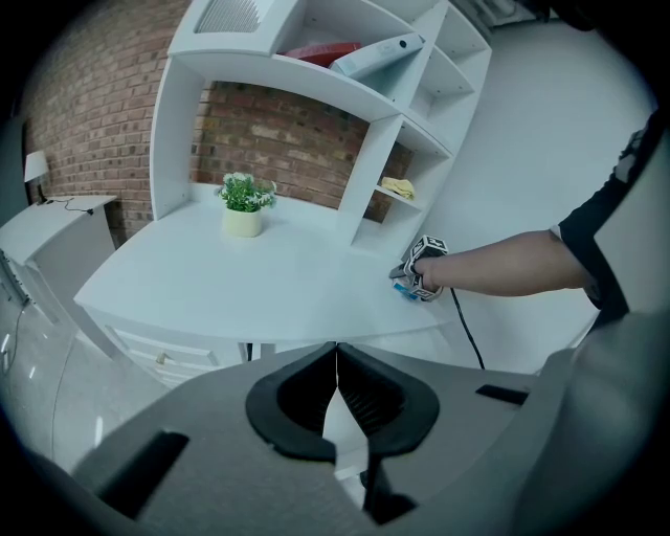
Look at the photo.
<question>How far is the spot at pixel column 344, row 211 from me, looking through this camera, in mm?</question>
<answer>664 mm</answer>
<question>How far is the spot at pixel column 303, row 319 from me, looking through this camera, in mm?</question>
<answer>296 mm</answer>
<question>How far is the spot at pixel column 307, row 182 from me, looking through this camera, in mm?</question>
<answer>712 mm</answer>
